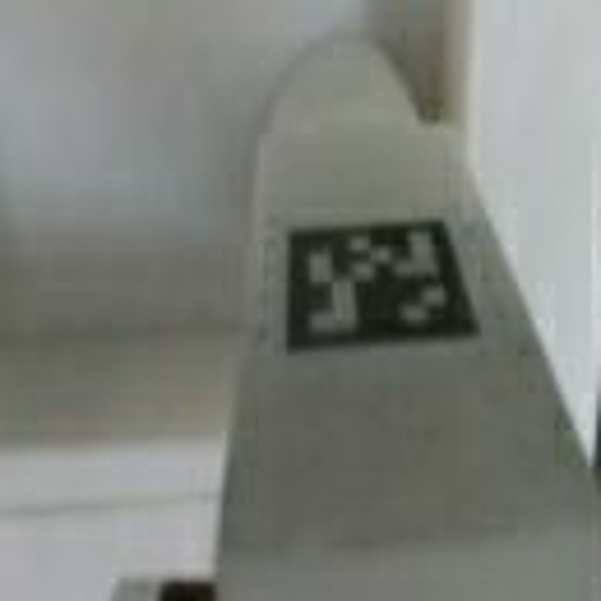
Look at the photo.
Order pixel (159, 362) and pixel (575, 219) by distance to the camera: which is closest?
pixel (575, 219)
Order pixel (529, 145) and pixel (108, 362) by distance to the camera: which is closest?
pixel (529, 145)
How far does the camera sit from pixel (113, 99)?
14.6 cm
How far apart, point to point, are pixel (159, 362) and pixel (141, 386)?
0.6 cm
